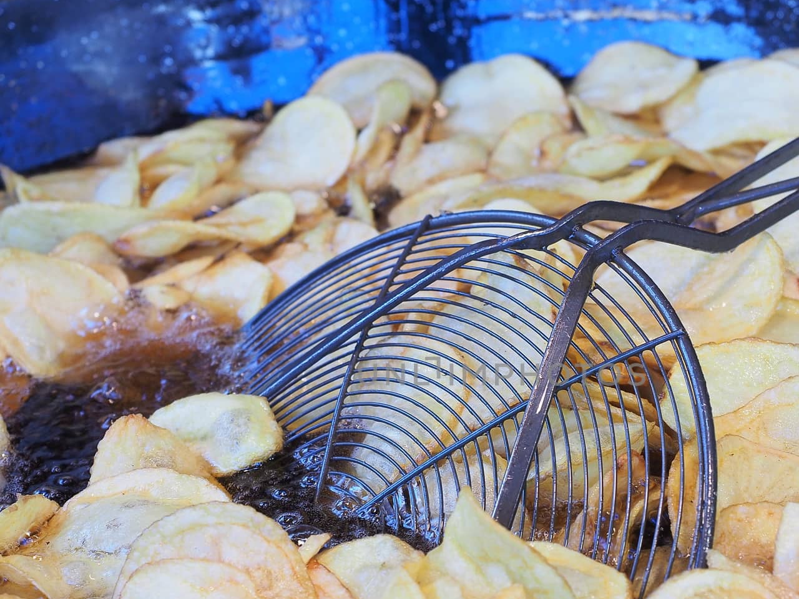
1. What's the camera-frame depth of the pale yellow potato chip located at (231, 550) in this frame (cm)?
around 33.9 cm
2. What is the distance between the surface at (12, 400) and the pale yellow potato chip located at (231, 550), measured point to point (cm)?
around 14.8 cm
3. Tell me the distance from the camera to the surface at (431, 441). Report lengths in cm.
around 40.1 cm
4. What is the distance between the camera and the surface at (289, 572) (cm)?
around 33.5 cm
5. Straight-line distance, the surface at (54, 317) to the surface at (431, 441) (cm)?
around 16.3 cm
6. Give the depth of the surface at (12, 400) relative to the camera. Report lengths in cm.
around 44.3 cm
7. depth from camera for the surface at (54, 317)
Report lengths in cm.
around 46.9 cm
